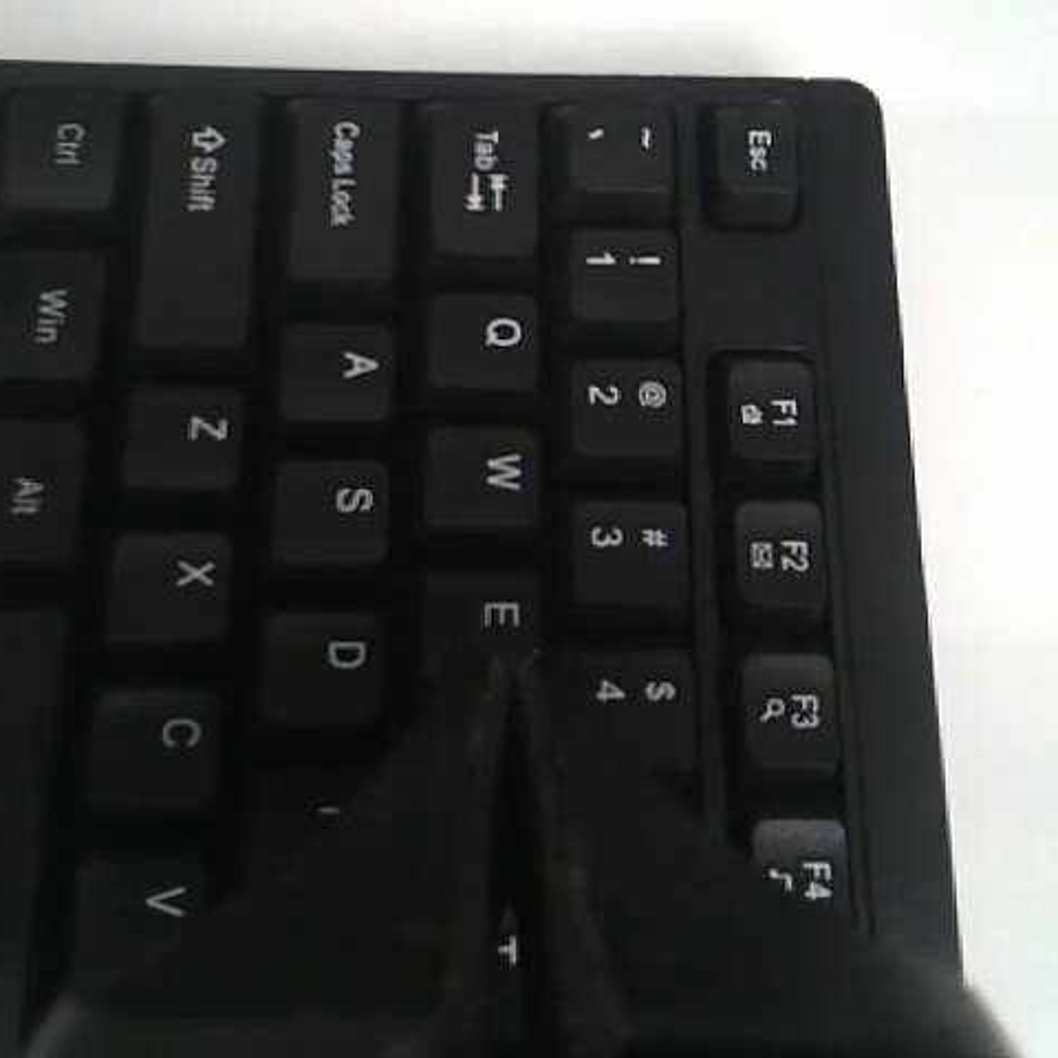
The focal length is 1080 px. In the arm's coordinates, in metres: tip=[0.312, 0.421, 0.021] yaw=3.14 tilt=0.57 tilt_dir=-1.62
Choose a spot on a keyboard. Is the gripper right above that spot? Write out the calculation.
Keyboard: at (274, 391)
Where the gripper would land: (505, 783)
Gap right in the image ≈ -0.030 m
Gap up in the image ≈ 0.048 m
Image right, in the arm's axes = (cos(yaw), sin(yaw)) = (cos(3.14), sin(3.14)) = (-1.000, 0.002)
Image up, in the arm's axes = (-sin(yaw), cos(yaw)) = (-0.002, -1.000)
Move = gap right * image right + gap up * image up = -0.030 * (-1.000, 0.002) + 0.048 * (-0.002, -1.000) = (0.030, -0.048) m
Target = tip + move = (0.312, 0.421) + (0.030, -0.048) = (0.342, 0.373) m
Distance to move = sqrt(0.030^2 + (-0.048)^2) = 0.057 m
Lined up (within 0.02 m)? 0.057 >= 0.02, so no
